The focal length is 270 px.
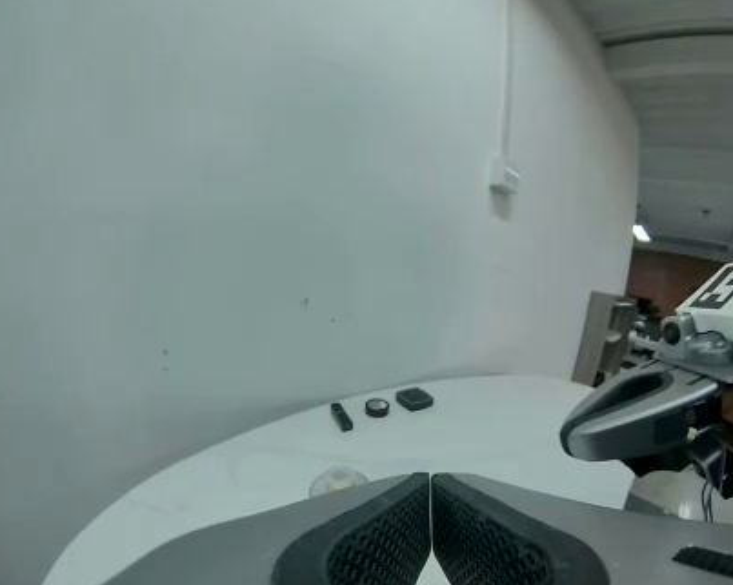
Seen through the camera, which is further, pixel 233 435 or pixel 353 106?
pixel 353 106

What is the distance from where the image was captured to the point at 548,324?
3.333 feet

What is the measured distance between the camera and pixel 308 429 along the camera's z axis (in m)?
0.46

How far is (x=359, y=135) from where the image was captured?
524 millimetres

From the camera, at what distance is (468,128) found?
25.60 inches

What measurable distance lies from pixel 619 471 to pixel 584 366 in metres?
1.28

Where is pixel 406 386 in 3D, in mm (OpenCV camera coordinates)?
(97, 235, 657)

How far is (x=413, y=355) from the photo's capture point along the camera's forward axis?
0.66 metres

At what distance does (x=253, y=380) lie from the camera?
48.2cm

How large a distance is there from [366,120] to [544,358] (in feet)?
3.79

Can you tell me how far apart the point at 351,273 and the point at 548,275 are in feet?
2.75

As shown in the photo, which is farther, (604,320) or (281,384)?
(604,320)

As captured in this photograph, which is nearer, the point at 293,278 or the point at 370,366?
the point at 293,278

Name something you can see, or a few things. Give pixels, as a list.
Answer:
- container (341, 482)

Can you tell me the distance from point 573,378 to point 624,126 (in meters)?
1.85

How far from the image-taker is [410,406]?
0.53m

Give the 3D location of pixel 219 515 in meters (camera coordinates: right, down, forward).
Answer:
(-0.198, 0.262, 0.262)

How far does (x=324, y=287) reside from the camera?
533 millimetres
